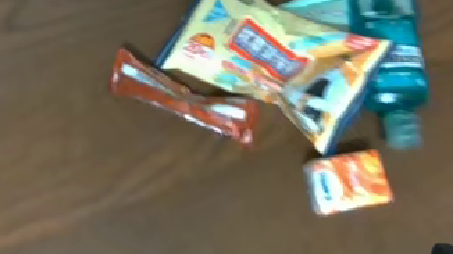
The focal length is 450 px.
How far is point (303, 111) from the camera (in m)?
0.450
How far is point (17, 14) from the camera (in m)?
0.550
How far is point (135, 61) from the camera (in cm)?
50.7
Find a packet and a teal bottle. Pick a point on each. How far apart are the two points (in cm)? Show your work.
Packet: at (225, 115), depth ≈ 45.6 cm
Teal bottle: at (386, 7), depth ≈ 50.7 cm
Offset in the image plane ≈ 22.4 cm
Depth offset = 50.7 − 45.6 = 5.1 cm
Straight-line distance = √(offset in the image plane² + depth offset²) = √(22.4² + 5.1²) = 23.0 cm
